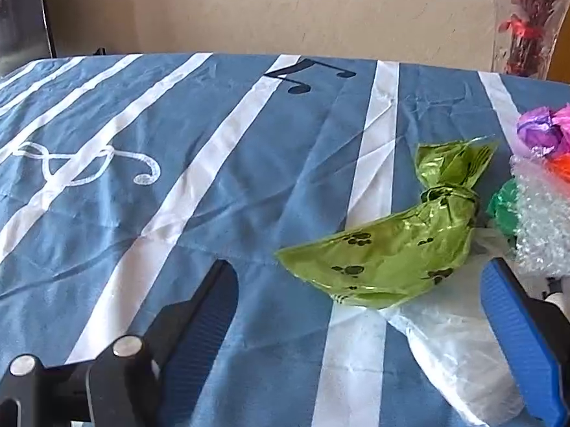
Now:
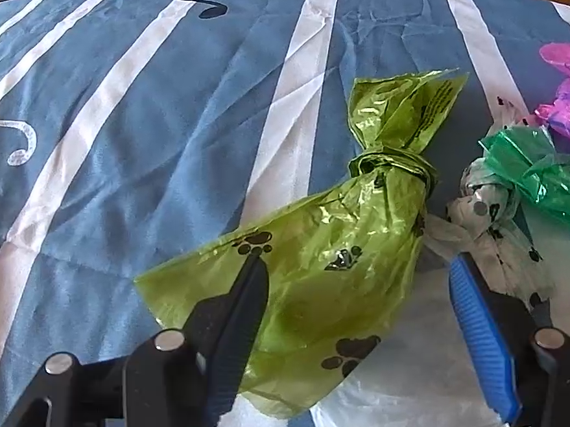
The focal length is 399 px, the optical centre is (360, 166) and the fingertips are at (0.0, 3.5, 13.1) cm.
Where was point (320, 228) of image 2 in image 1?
[403, 231]
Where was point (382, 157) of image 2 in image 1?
[444, 189]
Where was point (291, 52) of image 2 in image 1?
[368, 123]
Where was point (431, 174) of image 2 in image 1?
[478, 199]
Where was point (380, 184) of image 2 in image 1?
[444, 203]
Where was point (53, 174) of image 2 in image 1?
[182, 193]
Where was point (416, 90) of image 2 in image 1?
[463, 151]
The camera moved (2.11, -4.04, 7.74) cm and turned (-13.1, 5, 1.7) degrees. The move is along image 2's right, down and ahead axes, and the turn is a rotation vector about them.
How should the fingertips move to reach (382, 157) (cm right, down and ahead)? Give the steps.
In image 1: (444, 189)
Lens distortion: small
Corrected for the turn = (444, 189) rotated by (13.1, -5, -1.7) degrees = (408, 95)
Parallax in y = 95 - 157 = -62 px
Pixels from centre = 95 - 166 = -71 px
Depth = (focal length * move down - pixels from centre * move ahead) / parallax = (399 * (-4.04) - (-71) * 7.74) / (-62) = (-1611.96 - (-549.54)) / (-62) = -1062.42 / (-62) = 17.1 cm
Right of the camera = (x - centre x) * depth / focal length = (382 - 360) * 17.1 / 399 = 0.9 cm
Down from the camera = (y - centre y) * depth / focal length = (157 - 166) * 17.1 / 399 = -0.4 cm
Offset = (right, down, depth) - fingertips = (0.9, -0.4, 17.1) - (0.0, 3.5, 13.1) = (0.9, -3.9, 4.0) cm
Between the fingers? no
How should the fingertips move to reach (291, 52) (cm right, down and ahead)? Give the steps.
In image 1: (368, 123)
Lens distortion: small
Corrected for the turn = (368, 123) rotated by (13.1, -5, -1.7) degrees = (330, 27)
Parallax in x = 330 - 291 = 39 px
Pixels from centre = 330 - 360 = -30 px
Depth = (focal length * move right - pixels from centre * move ahead) / parallax = (399 * 2.11 - (-30) * 7.74) / 39 = (841.89 - (-232.2)) / 39 = 1074.09 / 39 = 27.5 cm
Right of the camera: about -4.9 cm
Down from the camera: about -8.2 cm
Offset = (right, down, depth) - fingertips = (-4.9, -8.2, 27.5) - (0.0, 3.5, 13.1) = (-4.9, -11.7, 14.4) cm
Between the fingers? no
